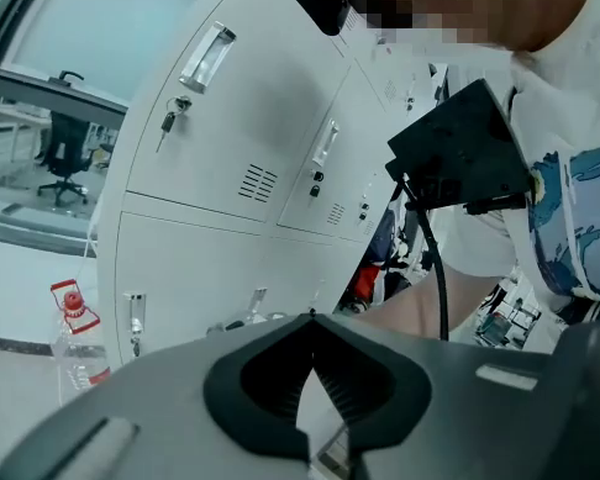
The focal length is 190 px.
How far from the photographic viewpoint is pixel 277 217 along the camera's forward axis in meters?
0.402

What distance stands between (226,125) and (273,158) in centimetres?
10.6

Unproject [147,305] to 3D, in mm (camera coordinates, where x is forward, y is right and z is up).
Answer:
(291, -286, -126)

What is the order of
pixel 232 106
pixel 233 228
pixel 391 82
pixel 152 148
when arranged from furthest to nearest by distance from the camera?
1. pixel 391 82
2. pixel 233 228
3. pixel 232 106
4. pixel 152 148

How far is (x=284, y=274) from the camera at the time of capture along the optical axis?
1.681ft

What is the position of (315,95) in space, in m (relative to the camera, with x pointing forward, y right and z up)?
(0.311, 0.028, 0.290)

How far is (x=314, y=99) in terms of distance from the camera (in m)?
0.314

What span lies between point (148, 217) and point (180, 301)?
18.6 cm

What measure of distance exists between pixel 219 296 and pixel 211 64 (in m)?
0.428

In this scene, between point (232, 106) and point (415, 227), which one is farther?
point (415, 227)

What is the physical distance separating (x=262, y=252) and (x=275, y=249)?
3.7cm

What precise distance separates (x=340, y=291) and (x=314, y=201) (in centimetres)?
54.9

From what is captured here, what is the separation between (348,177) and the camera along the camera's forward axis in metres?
0.502

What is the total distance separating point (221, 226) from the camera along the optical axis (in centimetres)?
32.6

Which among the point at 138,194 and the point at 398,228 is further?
the point at 398,228

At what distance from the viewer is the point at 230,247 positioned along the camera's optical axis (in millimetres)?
358

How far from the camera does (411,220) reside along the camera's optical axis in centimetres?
139.3

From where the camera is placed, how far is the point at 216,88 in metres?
0.206

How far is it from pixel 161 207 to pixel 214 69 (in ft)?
0.703

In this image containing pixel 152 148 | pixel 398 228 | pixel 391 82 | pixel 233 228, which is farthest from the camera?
pixel 398 228

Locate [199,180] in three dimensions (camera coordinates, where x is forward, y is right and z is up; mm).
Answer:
(262, -157, 90)

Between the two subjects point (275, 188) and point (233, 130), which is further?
point (275, 188)

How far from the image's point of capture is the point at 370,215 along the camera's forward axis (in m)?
0.714
